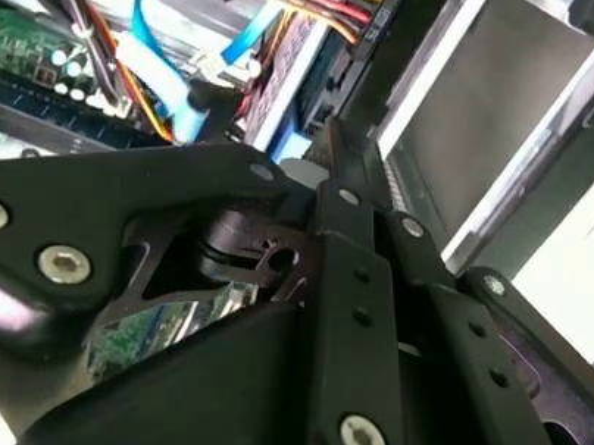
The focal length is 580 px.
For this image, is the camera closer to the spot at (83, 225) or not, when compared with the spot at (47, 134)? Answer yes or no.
yes
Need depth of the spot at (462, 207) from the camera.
26.1cm
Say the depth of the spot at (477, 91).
28.3cm
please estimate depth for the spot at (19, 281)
6.6cm
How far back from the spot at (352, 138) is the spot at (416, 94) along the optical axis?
4.2cm
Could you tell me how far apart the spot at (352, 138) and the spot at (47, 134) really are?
23.4cm
